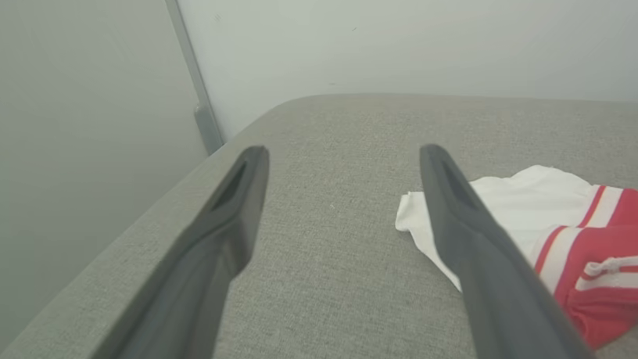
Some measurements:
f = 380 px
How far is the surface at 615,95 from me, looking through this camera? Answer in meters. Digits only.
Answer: 0.551
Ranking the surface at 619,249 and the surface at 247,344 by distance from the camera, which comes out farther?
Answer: surface at 247,344
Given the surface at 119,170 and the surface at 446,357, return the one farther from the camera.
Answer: surface at 119,170
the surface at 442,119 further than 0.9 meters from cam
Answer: No
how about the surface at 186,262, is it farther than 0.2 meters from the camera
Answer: No
